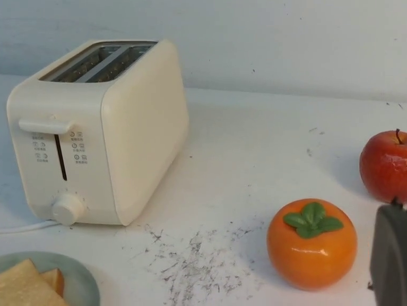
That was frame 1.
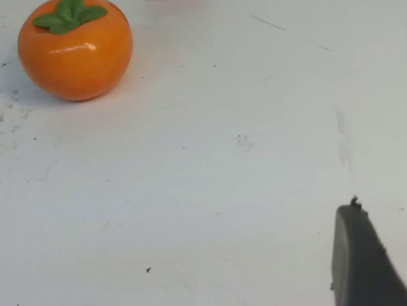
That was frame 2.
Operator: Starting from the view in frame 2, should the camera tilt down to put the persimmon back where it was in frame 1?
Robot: no
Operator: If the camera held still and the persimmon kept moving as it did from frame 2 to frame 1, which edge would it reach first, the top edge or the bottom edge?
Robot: the bottom edge
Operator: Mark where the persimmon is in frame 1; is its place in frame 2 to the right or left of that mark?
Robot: left
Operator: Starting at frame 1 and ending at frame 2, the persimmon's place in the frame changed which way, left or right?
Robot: left
